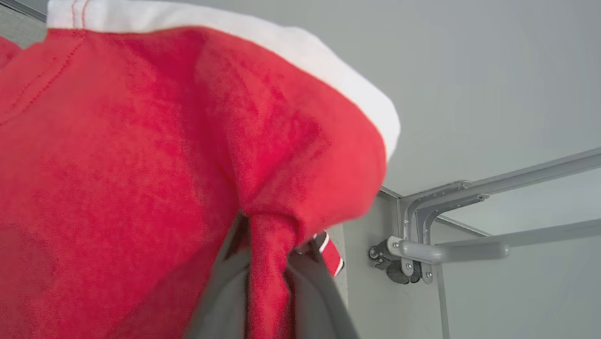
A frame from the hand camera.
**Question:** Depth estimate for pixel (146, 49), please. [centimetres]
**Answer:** 14.8

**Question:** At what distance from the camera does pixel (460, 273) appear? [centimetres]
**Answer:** 78.4

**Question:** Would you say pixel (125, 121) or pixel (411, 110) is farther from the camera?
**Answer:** pixel (411, 110)

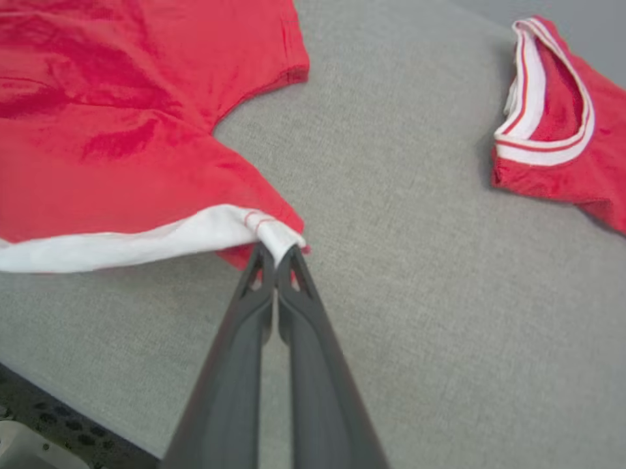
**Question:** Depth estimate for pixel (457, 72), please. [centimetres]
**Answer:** 30.7

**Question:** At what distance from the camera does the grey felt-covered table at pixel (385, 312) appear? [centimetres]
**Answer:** 23.3

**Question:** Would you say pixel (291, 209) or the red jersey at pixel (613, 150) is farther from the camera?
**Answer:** red jersey at pixel (613, 150)

